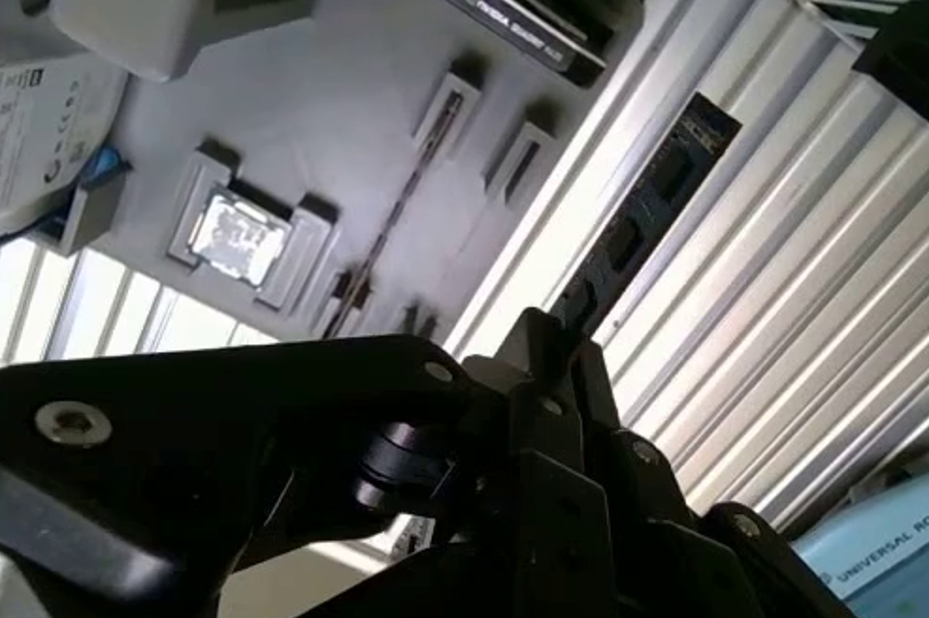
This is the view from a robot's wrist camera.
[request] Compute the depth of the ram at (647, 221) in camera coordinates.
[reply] 5.5 inches
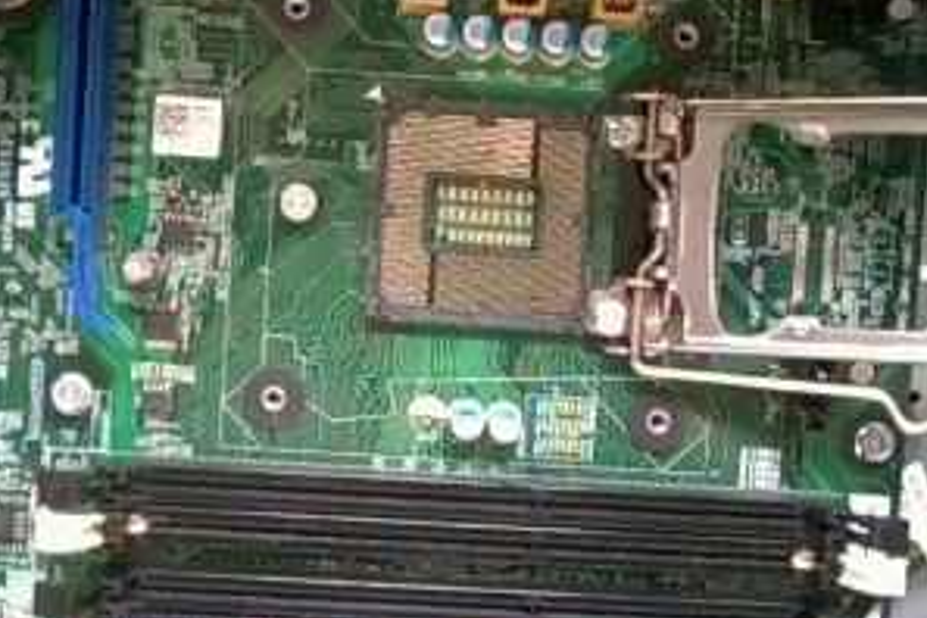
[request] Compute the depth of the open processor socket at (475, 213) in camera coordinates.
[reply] 9.4 inches
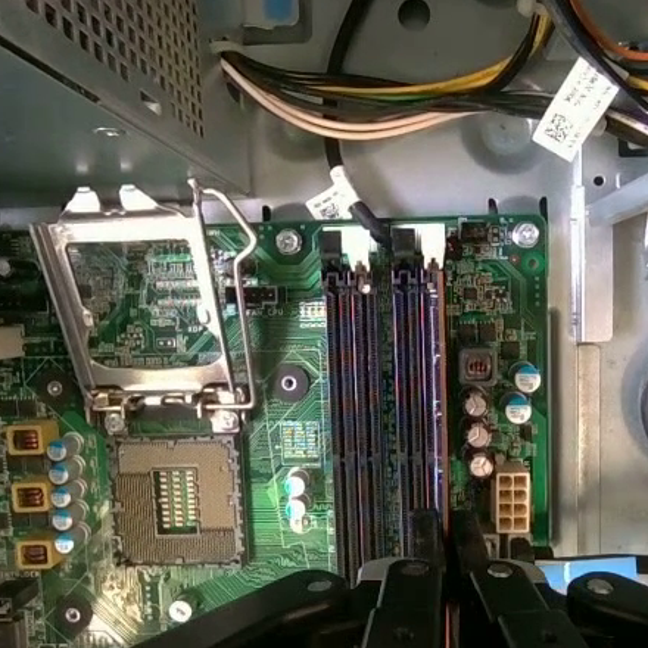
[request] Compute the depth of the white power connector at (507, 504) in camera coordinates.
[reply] 6.9 inches
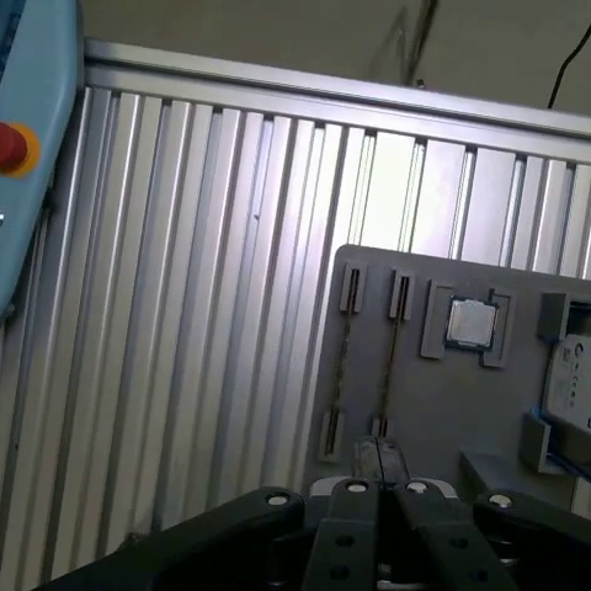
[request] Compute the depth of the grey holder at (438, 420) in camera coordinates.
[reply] 14.6 inches
